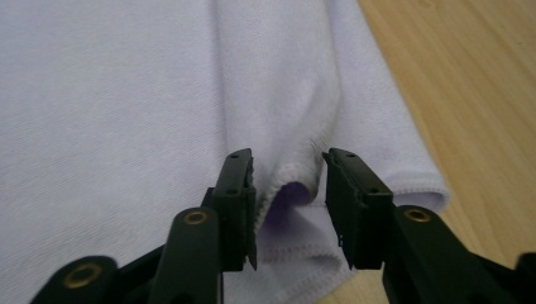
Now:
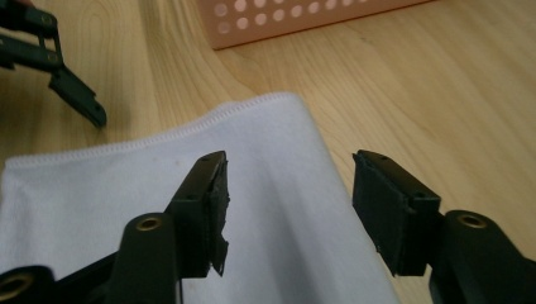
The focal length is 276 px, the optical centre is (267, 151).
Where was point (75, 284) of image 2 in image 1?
on the gripper
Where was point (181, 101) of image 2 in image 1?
out of view
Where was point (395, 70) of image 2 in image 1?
out of view
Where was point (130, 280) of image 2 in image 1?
on the gripper
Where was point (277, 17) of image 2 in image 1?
out of view
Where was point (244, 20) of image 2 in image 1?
out of view
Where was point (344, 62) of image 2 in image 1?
out of view
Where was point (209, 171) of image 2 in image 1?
on the gripper
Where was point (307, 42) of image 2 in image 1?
out of view
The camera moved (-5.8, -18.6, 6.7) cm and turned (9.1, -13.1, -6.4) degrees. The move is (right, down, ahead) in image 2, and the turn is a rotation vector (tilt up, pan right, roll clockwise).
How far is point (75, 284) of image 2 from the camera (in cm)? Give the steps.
Match in image 1: it moves with the camera, so can't triangulate
Estimated depth ~ 5.9 cm
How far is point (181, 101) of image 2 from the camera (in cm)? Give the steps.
Match in image 1: out of view, so can't triangulate
Estimated depth ~ 21.0 cm
